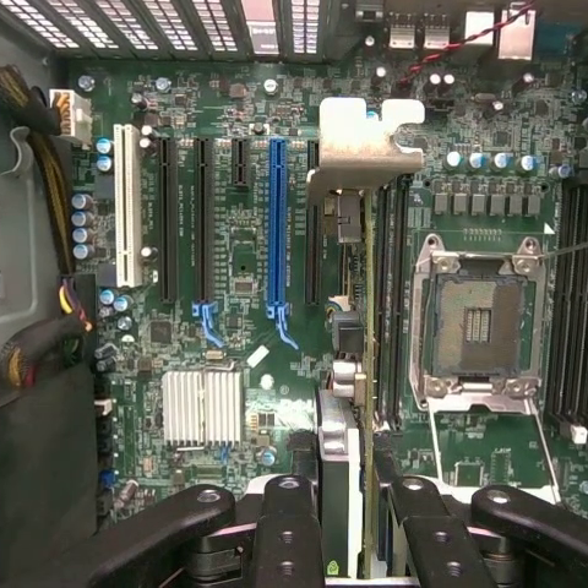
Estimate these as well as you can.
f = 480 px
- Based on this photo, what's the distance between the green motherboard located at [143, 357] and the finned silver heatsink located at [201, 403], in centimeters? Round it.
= 4
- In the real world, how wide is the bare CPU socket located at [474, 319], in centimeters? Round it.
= 8
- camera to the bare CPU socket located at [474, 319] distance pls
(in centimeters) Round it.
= 28
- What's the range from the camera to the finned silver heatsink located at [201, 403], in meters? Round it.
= 0.28
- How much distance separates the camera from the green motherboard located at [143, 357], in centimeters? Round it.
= 28
